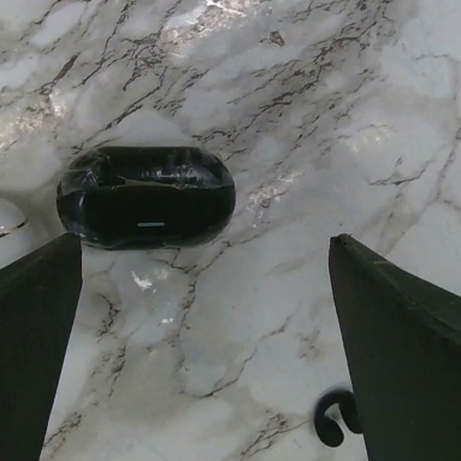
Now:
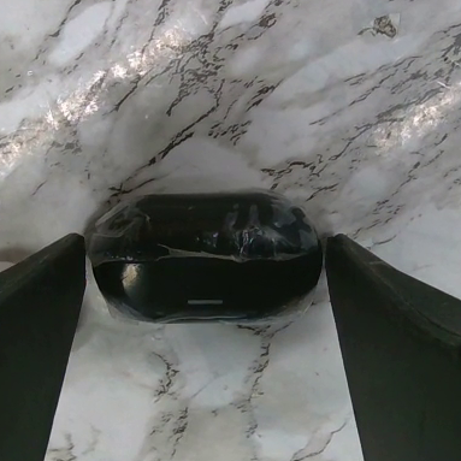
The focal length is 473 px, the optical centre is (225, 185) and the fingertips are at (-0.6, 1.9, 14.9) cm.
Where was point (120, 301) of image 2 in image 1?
[81, 225]
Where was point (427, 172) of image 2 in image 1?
[307, 142]
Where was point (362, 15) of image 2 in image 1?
[262, 29]
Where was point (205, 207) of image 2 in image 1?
[154, 152]
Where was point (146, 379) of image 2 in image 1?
[91, 320]
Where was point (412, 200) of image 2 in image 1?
[298, 162]
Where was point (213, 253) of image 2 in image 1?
[160, 182]
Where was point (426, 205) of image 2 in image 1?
[307, 166]
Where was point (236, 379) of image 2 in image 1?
[168, 316]
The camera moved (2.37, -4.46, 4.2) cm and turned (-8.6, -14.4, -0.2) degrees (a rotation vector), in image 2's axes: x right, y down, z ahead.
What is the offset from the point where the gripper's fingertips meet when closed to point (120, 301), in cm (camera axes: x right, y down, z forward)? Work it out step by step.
In image 1: (81, 225)
Lens distortion: small
Without the rotation = (81, 225) rotated by (8.6, 14.4, 0.2) degrees = (204, 153)
Parallax in y = 153 - 301 = -148 px
Pixels from centre = 153 - 185 = -32 px
Depth = (focal length * move down - pixels from centre * move ahead) / parallax = (473 * (-4.46) - (-32) * 4.2) / (-148) = (-2109.58 - (-134.4)) / (-148) = -1975.18 / (-148) = 13.3 cm
Right of the camera = (x - centre x) * depth / focal length = (120 - 225) * 13.3 / 473 = -3.0 cm
Down from the camera = (y - centre y) * depth / focal length = (301 - 185) * 13.3 / 473 = 3.3 cm
From the fingertips = (right, down, depth) - fingertips = (-3.0, 3.3, 13.3) - (-0.6, 1.9, 14.9) = (-2.4, 1.4, -1.6) cm
Would closing now pinch that exact spot? maybe
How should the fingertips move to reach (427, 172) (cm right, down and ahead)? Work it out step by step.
In image 1: (307, 142)
Lens distortion: small
Without the rotation = (307, 142) rotated by (8.6, 14.4, 0.2) degrees = (443, 62)
Parallax in y = 62 - 172 = -110 px
Pixels from centre = 62 - 185 = -123 px
Depth = (focal length * move down - pixels from centre * move ahead) / parallax = (473 * (-4.46) - (-123) * 4.2) / (-110) = (-2109.58 - (-516.6)) / (-110) = -1592.98 / (-110) = 14.5 cm
Right of the camera = (x - centre x) * depth / focal length = (427 - 225) * 14.5 / 473 = 6.2 cm
Down from the camera = (y - centre y) * depth / focal length = (172 - 185) * 14.5 / 473 = -0.4 cm
From the fingertips = (right, down, depth) - fingertips = (6.2, -0.4, 14.5) - (-0.6, 1.9, 14.9) = (6.8, -2.3, -0.4) cm
Would closing now pinch that exact spot? no
